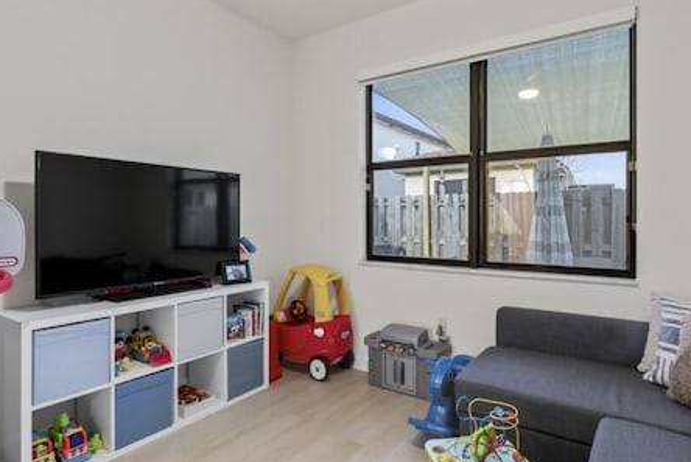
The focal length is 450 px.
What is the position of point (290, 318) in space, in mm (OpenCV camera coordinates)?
(-441, 700, 3512)

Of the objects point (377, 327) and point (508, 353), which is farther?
point (377, 327)

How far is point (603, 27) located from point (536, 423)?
2155 millimetres

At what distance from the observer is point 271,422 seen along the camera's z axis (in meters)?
2.55

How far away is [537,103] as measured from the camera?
9.43 feet

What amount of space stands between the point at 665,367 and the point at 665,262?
684 mm

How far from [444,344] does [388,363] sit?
16.1 inches

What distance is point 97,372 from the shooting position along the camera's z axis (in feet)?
6.89

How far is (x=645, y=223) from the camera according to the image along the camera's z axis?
2438 mm

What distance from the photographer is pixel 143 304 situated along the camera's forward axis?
233 cm

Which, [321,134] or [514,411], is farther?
[321,134]

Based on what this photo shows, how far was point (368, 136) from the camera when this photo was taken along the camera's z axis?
3534 mm

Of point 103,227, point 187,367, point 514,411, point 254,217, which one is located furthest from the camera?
point 254,217

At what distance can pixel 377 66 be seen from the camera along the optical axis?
3.40m

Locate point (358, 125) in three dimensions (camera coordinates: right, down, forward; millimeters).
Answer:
(101, -813, 3513)

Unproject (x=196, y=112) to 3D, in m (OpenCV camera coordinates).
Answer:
(-1.02, -0.80, 3.10)

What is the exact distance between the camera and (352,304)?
3518 millimetres

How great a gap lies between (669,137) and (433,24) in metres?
1.65

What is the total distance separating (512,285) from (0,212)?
8.98ft

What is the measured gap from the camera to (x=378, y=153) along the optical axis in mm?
3534

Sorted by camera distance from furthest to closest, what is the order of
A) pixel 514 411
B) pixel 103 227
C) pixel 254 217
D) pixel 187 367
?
pixel 254 217
pixel 187 367
pixel 103 227
pixel 514 411

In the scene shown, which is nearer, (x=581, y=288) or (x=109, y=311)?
(x=109, y=311)

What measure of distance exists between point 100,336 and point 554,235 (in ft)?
8.62
